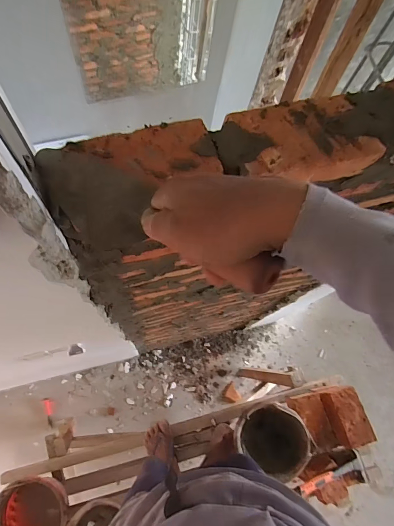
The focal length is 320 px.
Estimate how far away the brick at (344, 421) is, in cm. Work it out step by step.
Endpoints: (333, 387), (359, 448)
Real span ≈ 23.1 cm
Apparent span = √((359 − 333)² + (448 − 387)²) = 66 px
Depth = focal length × real span / apparent span = 320 × 23.1 / 66 = 112.0 cm
